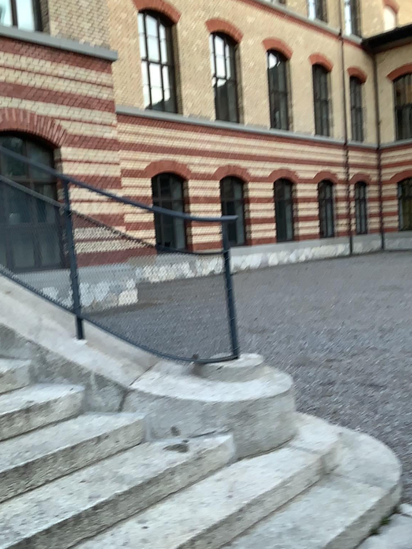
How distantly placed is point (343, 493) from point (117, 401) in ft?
4.13

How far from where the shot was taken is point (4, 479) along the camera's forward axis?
7.96 feet

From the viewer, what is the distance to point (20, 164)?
11.9ft

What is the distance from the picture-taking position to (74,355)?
321cm

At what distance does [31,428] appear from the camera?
9.07 feet

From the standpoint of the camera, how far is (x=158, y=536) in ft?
7.55

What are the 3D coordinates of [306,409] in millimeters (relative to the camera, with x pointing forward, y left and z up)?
(4570, -794, -1076)

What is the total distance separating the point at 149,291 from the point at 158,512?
1305mm

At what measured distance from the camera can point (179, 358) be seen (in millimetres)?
3432

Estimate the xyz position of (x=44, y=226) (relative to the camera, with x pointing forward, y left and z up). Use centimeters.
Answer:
(359, 102, 30)

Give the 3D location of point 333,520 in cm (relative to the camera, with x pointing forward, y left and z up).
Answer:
(264, -58, -113)

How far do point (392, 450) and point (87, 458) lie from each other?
2171mm

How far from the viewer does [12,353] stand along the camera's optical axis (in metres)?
3.29

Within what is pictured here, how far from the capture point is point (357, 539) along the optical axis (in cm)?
267

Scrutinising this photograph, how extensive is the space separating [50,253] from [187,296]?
933 millimetres

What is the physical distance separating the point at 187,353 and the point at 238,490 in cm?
93

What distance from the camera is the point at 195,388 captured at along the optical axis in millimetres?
3133
